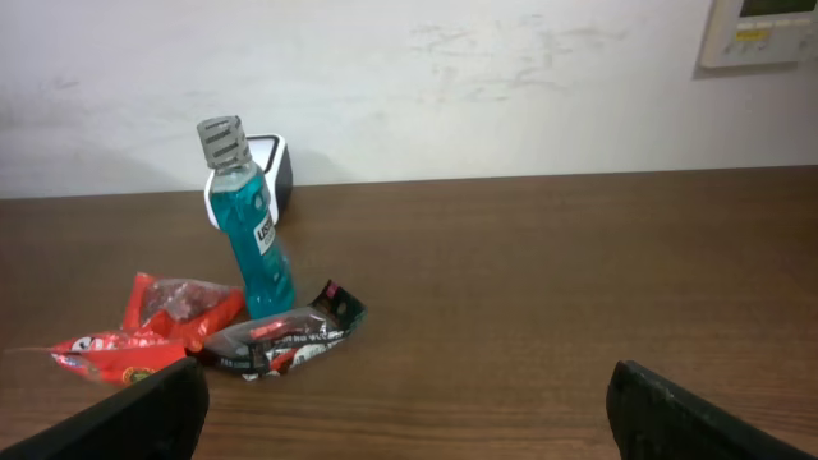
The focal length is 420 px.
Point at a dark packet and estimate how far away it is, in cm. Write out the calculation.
Pixel: (265, 345)
Opposite edges: (220, 367), (359, 303)
Span in pixels = √((359 - 220)² + (367 - 303)²) = 153 px
True span ≈ 11.5 cm
Depth = focal length × true span / span in pixels = 420 × 11.5 / 153 = 31.6 cm
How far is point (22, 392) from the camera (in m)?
0.322
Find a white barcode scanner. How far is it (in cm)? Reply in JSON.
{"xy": [269, 146], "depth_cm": 55.5}
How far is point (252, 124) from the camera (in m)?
0.607
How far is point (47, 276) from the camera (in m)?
0.472
